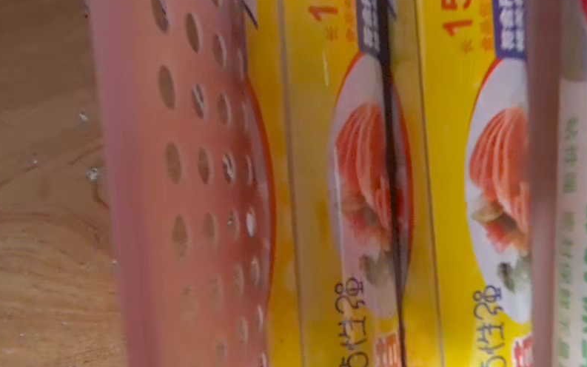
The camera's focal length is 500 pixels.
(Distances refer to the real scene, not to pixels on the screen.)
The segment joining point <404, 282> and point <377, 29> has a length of 66 mm.
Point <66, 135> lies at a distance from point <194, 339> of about 108 mm.
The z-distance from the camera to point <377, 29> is 141 mm.
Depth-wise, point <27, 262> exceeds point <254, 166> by 53 mm.
